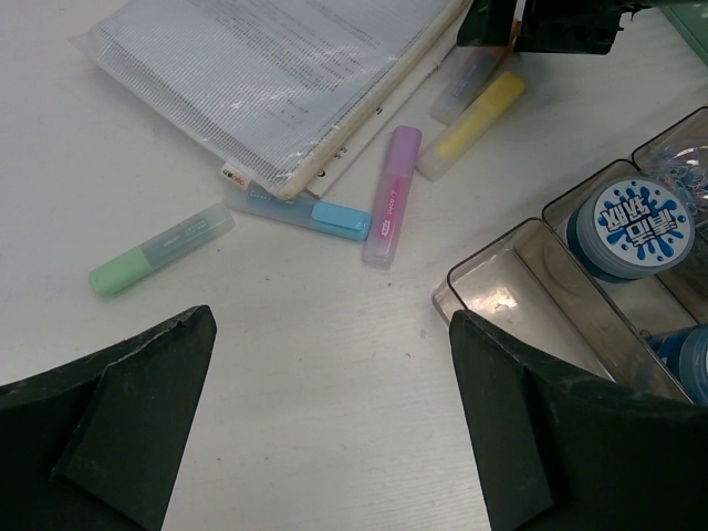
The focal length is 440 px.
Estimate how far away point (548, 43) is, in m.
0.315
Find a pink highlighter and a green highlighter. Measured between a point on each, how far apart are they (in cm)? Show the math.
Pink highlighter: at (396, 177), depth ≈ 34.8 cm
Green highlighter: at (212, 221), depth ≈ 35.3 cm
Difference across the image ≈ 15.3 cm
Depth difference = 35.3 − 34.8 = 0.5 cm
Distance = √(difference across the image² + depth difference²) = √(15.3² + 0.5²) = 15.3 cm
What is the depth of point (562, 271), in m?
0.295
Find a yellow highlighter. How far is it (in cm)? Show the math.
Pixel: (440, 155)
Opposite edges: (422, 173), (519, 76)
Apparent span = √((519 − 422)² + (173 − 76)²) = 137 px
True span ≈ 11.9 cm
Depth = focal length × true span / apparent span = 440 × 11.9 / 137 = 38.2 cm
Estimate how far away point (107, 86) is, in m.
0.396
